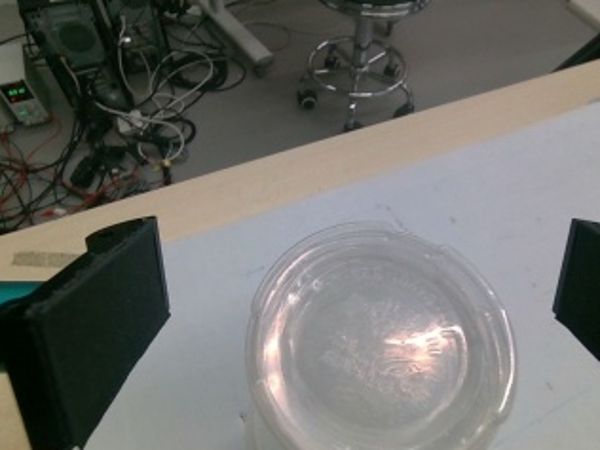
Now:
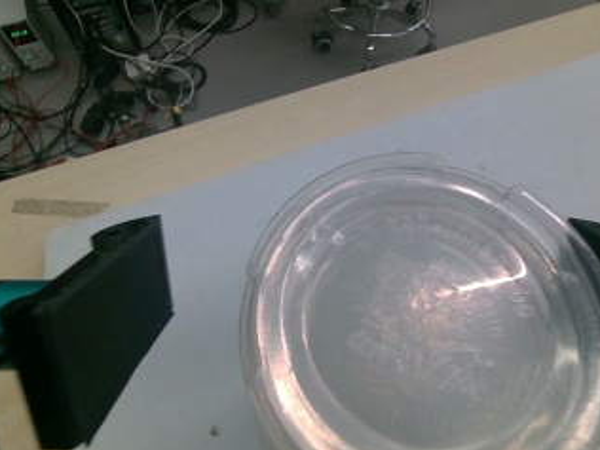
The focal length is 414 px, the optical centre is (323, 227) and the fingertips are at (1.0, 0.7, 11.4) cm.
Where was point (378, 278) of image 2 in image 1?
[346, 313]
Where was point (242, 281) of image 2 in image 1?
[245, 316]
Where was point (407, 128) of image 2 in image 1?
[384, 185]
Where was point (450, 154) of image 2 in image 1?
[425, 209]
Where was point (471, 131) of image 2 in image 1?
[443, 188]
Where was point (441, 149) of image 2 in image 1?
[416, 204]
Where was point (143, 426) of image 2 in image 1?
out of view
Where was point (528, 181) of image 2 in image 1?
[494, 232]
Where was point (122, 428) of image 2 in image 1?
out of view
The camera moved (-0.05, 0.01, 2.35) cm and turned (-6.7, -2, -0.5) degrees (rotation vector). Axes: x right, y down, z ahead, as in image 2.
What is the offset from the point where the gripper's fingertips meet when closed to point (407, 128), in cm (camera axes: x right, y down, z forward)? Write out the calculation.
In image 1: (384, 185)
Lens distortion: small
Without the rotation = (384, 185) rotated by (6.7, 2, 0.5) degrees = (401, 135)
Disparity in y = 135 - 128 = 7 px, too small to triangulate
Depth by eye: about 31.0 cm
Right of the camera = (x - centre x) * depth / focal length = (407 - 323) * 31.0 / 414 = 6.3 cm
Down from the camera = (y - centre y) * depth / focal length = (128 - 227) * 31.0 / 414 = -7.4 cm
Offset = (right, down, depth) - fingertips = (6.3, -7.4, 31.0) - (1.0, 0.7, 11.4) = (5.3, -8.1, 19.6) cm
Between the fingers? no
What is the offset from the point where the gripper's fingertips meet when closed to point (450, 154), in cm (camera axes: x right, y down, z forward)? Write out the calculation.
In image 1: (425, 209)
Lens distortion: small
Without the rotation = (425, 209) rotated by (6.7, 2, 0.5) degrees = (442, 161)
Disparity in x = 442 - 450 = -8 px, too small to triangulate
Depth by eye: about 29.9 cm
Right of the camera = (x - centre x) * depth / focal length = (450 - 323) * 29.9 / 414 = 9.2 cm
Down from the camera = (y - centre y) * depth / focal length = (154 - 227) * 29.9 / 414 = -5.3 cm
Offset = (right, down, depth) - fingertips = (9.2, -5.3, 29.9) - (1.0, 0.7, 11.4) = (8.2, -6.0, 18.5) cm
Between the fingers? no
